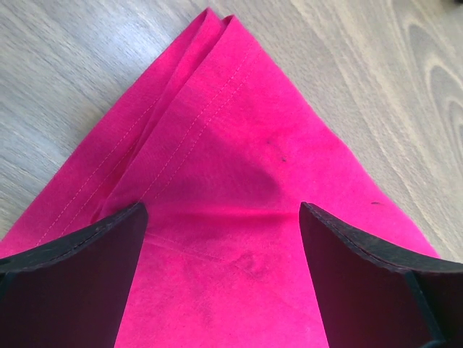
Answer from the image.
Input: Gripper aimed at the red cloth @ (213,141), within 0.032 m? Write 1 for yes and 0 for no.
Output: 1
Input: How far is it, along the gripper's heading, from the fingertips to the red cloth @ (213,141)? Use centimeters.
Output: 3.3
